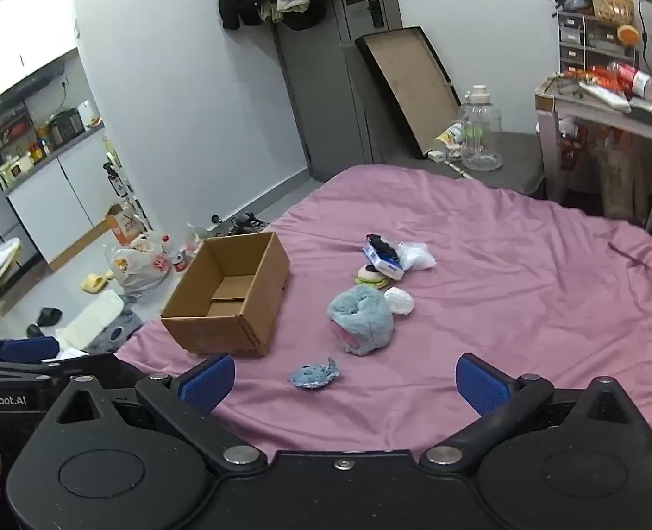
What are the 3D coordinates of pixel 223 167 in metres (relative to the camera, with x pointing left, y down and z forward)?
(0.506, -0.482, 1.609)

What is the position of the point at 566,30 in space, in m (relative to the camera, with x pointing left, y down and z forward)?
(-0.592, -0.600, 0.559)

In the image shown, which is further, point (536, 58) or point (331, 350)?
point (536, 58)

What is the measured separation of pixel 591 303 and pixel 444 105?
878 millimetres

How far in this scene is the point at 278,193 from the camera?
6.171 feet

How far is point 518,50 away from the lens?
807 millimetres

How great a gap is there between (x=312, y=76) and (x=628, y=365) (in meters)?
1.674

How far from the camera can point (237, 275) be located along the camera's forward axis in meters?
0.663

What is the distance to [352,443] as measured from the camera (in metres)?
0.353

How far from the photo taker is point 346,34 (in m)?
1.222

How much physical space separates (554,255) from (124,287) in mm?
1647

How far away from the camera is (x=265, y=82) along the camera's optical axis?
1579 millimetres

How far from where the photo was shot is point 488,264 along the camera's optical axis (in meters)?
0.517

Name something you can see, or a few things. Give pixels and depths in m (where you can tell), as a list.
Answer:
- cluttered desk (598,108): 0.430 m
- blue-and-white packet (388,266): 0.526 m
- clear water jug (480,129)
- small flat blue plush (314,374): 0.422 m
- purple bed (519,300): 0.438 m
- open empty cardboard box (230,295): 0.623 m

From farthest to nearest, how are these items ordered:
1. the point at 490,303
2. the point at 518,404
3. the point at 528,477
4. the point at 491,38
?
1. the point at 491,38
2. the point at 490,303
3. the point at 518,404
4. the point at 528,477

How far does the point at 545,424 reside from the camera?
7.1 cm

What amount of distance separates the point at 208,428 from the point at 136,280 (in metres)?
1.633
